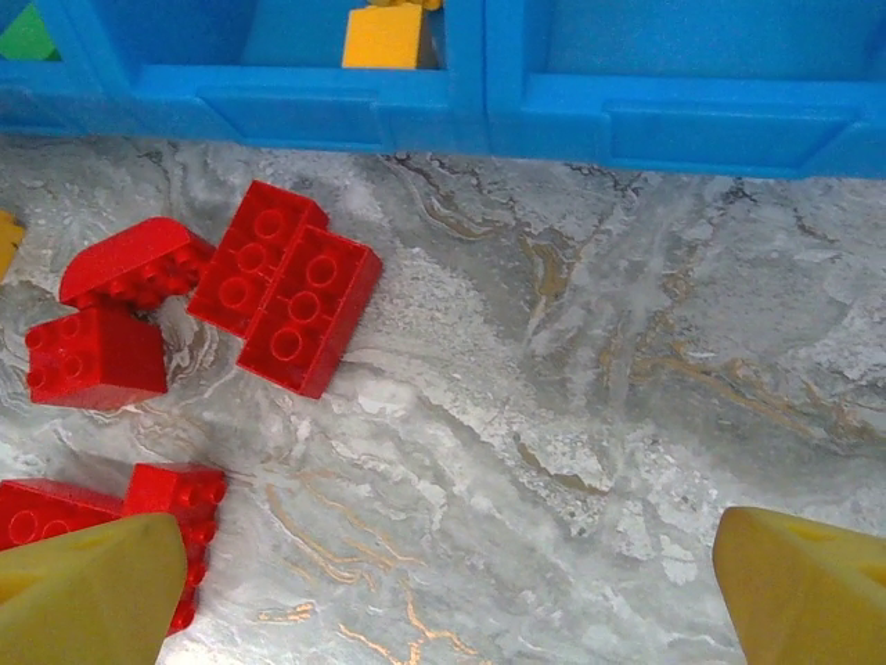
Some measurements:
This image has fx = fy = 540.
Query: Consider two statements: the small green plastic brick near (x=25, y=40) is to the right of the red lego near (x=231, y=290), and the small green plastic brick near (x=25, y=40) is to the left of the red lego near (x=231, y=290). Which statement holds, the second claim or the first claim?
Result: The second claim.
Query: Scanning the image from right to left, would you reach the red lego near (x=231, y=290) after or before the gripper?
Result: After.
